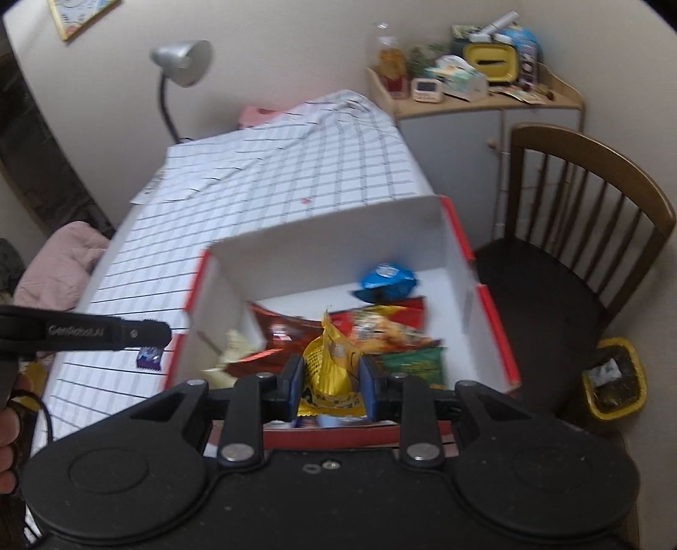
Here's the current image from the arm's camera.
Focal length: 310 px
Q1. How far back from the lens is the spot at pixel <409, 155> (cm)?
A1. 58.2cm

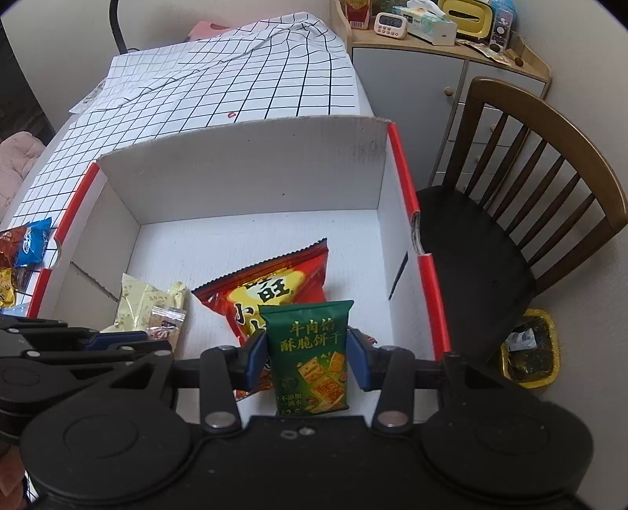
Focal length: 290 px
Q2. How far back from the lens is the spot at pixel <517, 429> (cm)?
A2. 4.5cm

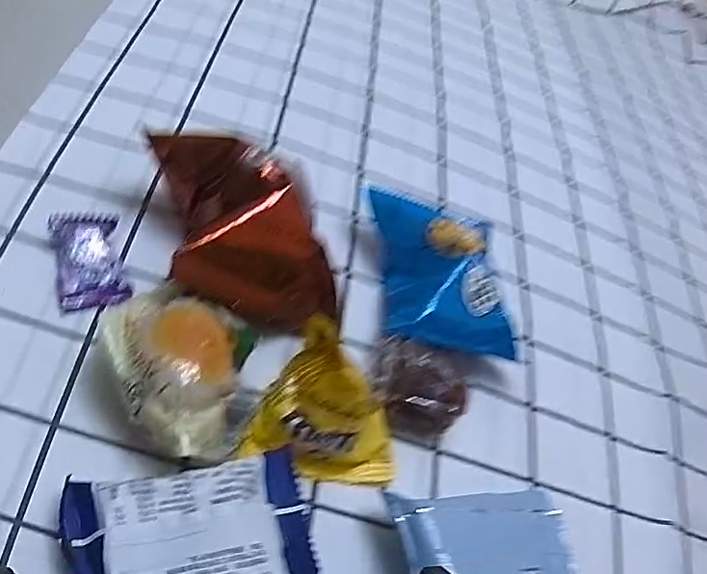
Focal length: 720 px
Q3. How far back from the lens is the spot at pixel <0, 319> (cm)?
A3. 24.9cm

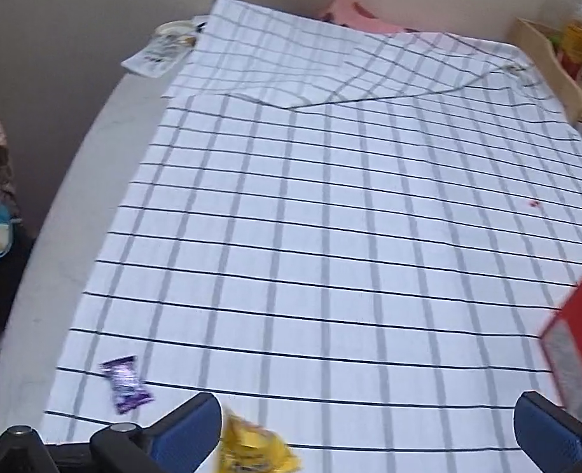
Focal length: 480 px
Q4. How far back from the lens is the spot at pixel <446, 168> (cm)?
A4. 60.2cm

